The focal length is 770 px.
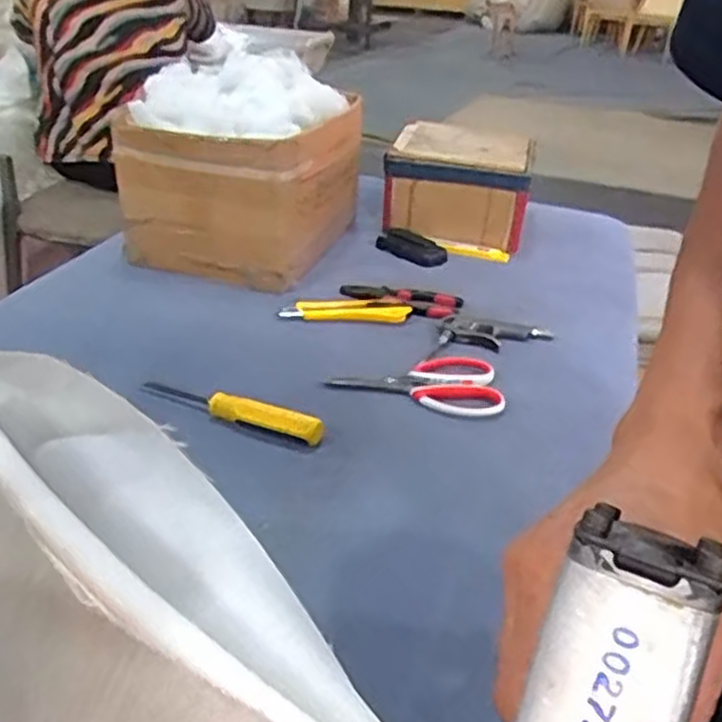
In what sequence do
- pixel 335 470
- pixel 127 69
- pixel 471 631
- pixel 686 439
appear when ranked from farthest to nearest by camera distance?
1. pixel 127 69
2. pixel 335 470
3. pixel 471 631
4. pixel 686 439

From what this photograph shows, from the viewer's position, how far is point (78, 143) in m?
2.052

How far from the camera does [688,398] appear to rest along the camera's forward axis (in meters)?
0.305

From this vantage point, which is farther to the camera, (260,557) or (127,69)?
(127,69)

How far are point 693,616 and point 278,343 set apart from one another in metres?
0.721

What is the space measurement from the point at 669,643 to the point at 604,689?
0.82 inches

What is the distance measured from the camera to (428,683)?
1.677ft

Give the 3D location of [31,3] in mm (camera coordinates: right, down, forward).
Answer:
(-753, -818, 1754)

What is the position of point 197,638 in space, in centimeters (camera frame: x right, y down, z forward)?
(-6.1, 10.3, 28.6)

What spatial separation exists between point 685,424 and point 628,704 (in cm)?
13.0

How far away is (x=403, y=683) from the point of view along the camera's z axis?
0.512 metres

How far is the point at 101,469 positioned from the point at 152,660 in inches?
5.62

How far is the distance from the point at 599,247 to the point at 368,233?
1.220ft

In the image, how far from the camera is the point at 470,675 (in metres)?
0.515

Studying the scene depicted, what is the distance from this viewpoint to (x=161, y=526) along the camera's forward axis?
34.1cm

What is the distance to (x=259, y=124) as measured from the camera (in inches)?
37.20

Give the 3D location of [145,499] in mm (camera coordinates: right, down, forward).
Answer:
(-99, 64, 353)

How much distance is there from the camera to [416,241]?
3.747 feet

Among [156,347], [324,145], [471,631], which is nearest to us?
[471,631]

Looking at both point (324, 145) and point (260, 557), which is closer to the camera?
point (260, 557)

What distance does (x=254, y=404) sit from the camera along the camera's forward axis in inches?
28.64

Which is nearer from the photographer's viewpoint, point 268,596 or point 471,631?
point 268,596

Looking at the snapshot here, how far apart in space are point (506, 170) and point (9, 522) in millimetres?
961
